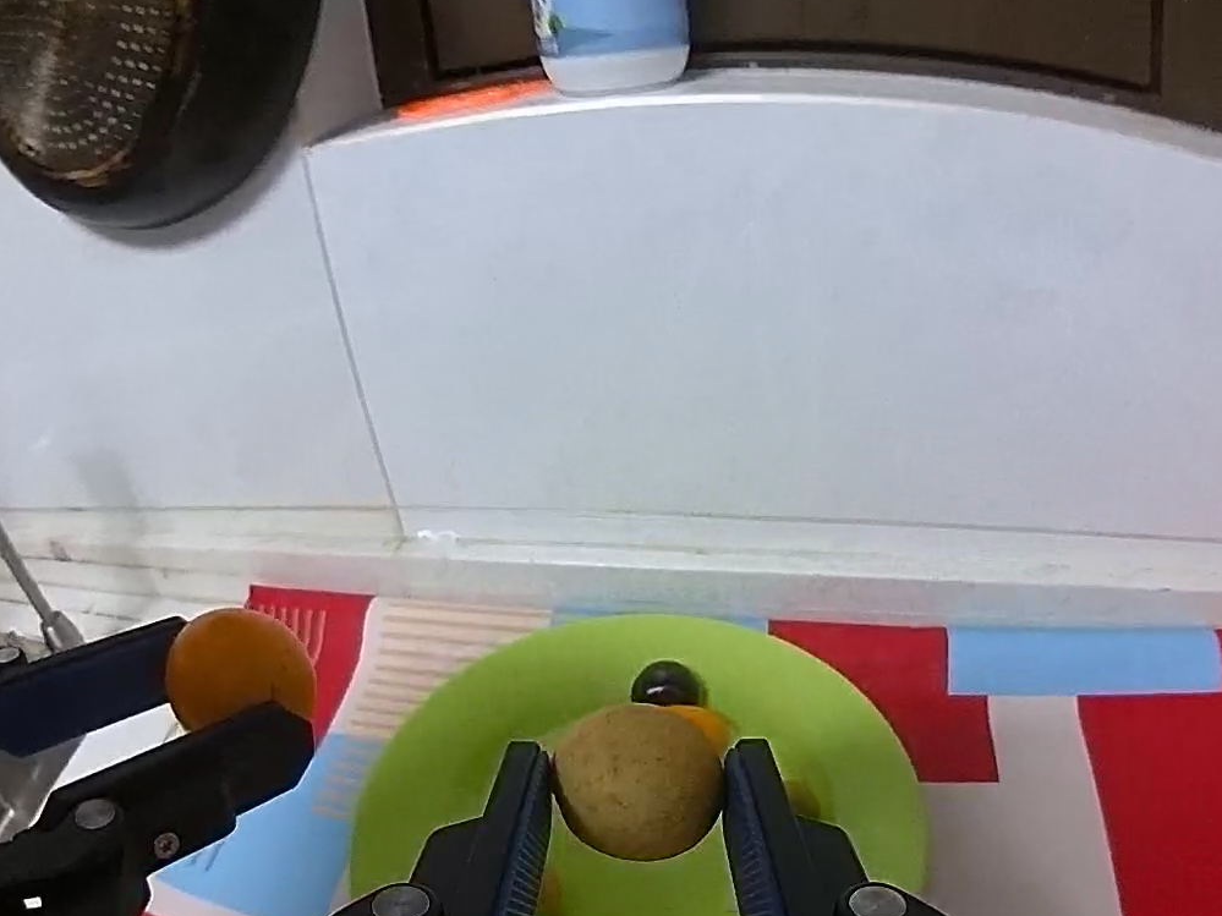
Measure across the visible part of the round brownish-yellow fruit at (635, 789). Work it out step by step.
Real size ≈ 2.5 cm
Edges: (630, 861), (642, 704)
Size in pixels = sqrt((642 - 630)^2 + (861 - 704)^2) = 157 px
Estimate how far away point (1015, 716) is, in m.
0.307
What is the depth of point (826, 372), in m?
0.289
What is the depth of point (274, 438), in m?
0.355
